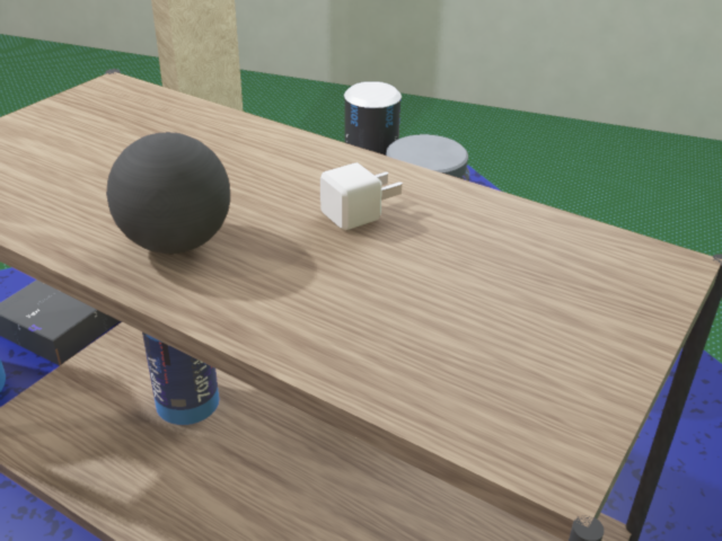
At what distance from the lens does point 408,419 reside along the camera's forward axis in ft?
0.995

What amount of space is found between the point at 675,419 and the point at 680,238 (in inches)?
87.34

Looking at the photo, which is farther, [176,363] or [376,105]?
[376,105]

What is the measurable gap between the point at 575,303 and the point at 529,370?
5.3 cm

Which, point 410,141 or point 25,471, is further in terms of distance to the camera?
point 410,141

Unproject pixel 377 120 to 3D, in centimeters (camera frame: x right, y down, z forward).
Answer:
(1.5, -14.0, 75.2)

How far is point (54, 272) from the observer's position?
1.240ft

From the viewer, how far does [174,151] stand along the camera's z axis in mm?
359

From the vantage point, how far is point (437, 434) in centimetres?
29.8

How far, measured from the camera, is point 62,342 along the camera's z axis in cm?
63.8

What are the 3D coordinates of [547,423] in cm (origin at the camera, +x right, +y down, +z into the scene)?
(7.0, 5.7, 30.3)

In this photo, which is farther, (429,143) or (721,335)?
(721,335)

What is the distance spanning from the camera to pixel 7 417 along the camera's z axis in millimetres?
582

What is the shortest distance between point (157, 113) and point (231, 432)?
0.225 metres

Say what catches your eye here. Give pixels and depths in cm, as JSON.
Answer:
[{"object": "plug", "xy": [354, 195], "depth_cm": 39.7}, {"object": "box", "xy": [51, 322], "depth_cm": 64.5}, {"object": "ball", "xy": [168, 193], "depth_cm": 35.3}]

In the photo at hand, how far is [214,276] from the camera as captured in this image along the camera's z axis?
1.233 ft

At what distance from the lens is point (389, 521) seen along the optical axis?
51.4cm

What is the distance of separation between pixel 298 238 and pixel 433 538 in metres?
0.222
